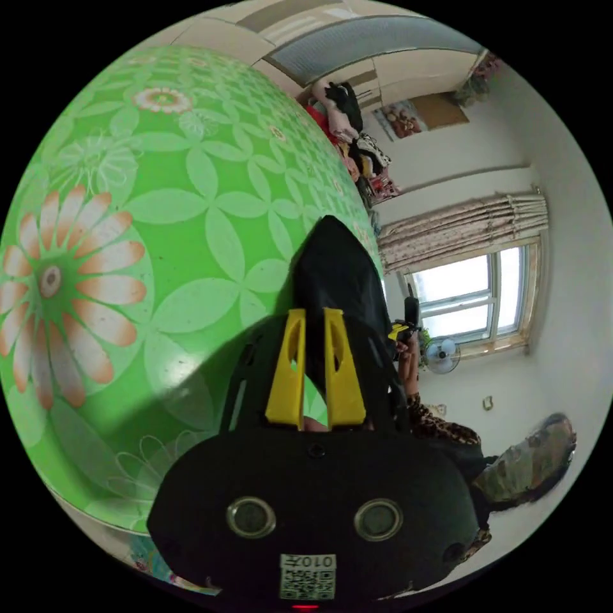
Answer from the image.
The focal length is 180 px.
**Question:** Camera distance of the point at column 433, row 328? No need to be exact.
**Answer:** 3.1m.

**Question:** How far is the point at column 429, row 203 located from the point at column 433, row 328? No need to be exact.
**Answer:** 2.4m.

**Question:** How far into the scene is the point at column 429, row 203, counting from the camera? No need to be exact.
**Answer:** 1.8m.

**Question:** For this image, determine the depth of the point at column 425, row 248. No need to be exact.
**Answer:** 2.0m.

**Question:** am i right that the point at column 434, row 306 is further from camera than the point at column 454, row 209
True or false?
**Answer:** True.

